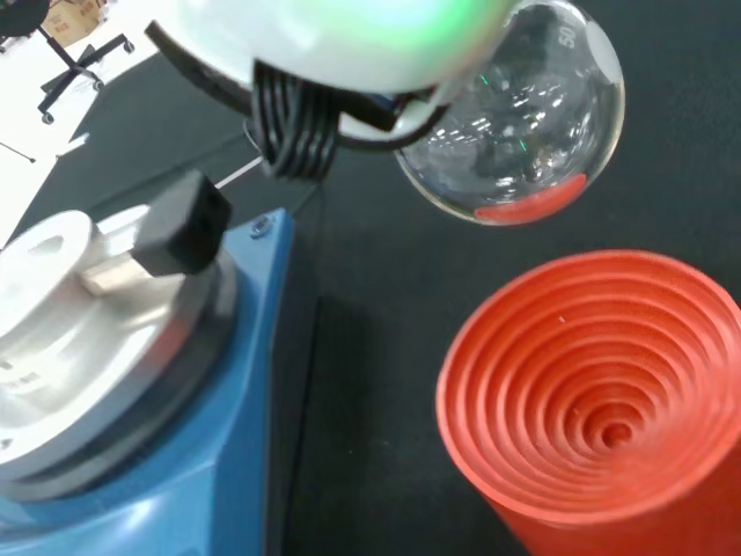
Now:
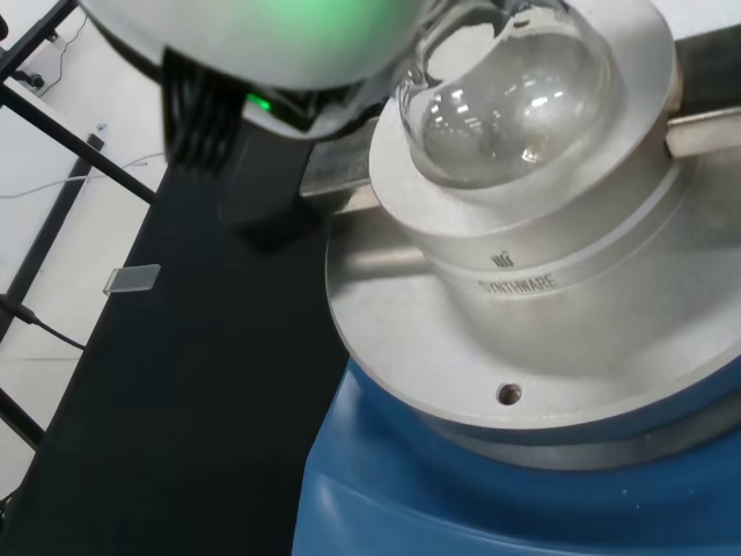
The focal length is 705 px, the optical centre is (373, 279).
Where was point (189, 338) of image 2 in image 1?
out of view
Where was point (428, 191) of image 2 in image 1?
out of view
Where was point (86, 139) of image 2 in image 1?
out of view
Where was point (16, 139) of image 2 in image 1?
out of view
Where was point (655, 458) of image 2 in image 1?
[102, 471]
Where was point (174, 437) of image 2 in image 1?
out of view
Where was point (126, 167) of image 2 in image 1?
out of view
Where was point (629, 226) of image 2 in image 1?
[72, 334]
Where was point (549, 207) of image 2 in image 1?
[12, 326]
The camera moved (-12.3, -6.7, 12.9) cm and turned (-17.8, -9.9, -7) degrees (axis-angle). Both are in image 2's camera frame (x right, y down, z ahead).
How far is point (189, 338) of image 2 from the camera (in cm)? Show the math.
Match in image 1: out of view, so can't triangulate
Estimated depth ~ 39.4 cm
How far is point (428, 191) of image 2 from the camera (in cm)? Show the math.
Match in image 1: out of view, so can't triangulate
Estimated depth ~ 17.1 cm
